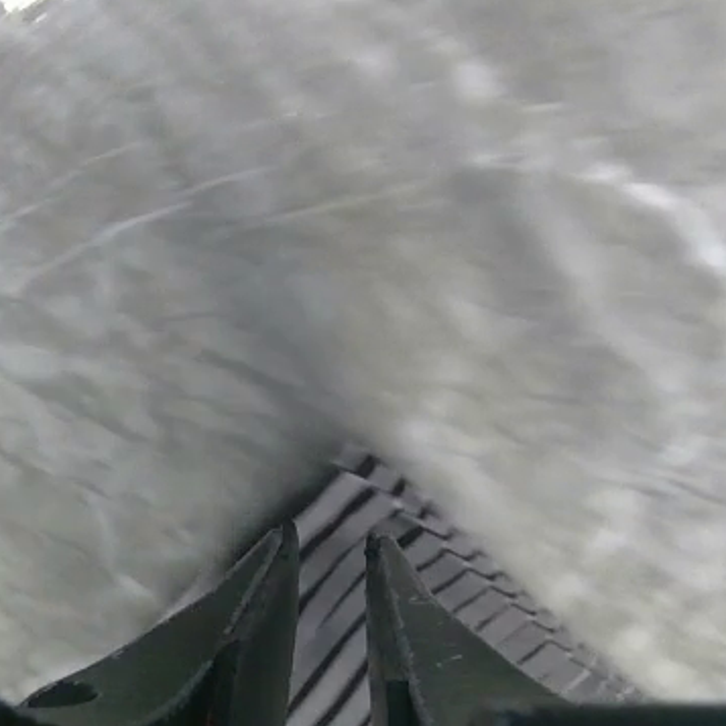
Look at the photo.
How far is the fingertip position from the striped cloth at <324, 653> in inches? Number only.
2.1
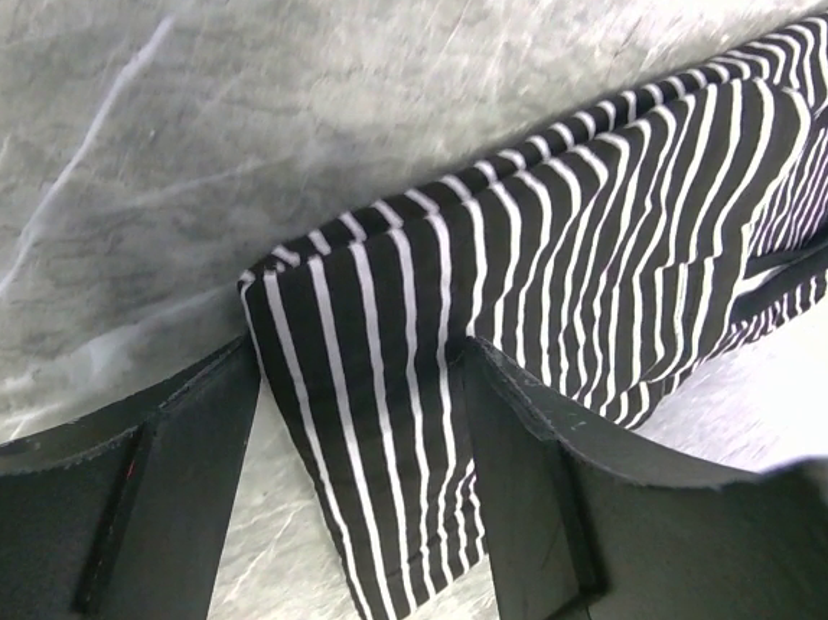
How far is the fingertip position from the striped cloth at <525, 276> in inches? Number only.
2.2
